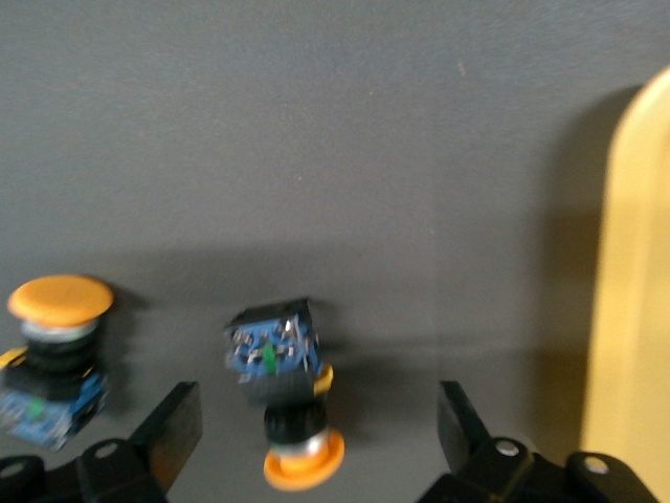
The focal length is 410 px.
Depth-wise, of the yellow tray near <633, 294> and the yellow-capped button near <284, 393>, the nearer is the yellow tray.
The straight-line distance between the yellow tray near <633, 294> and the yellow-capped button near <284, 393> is 14.4 centimeters.
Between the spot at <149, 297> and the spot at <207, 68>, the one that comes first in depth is the spot at <207, 68>.
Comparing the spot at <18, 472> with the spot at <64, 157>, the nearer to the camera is the spot at <18, 472>.
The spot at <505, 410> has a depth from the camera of 19.6 centimeters.
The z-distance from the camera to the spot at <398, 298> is 19.1 centimeters.
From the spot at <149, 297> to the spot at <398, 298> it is 12.5 centimeters.
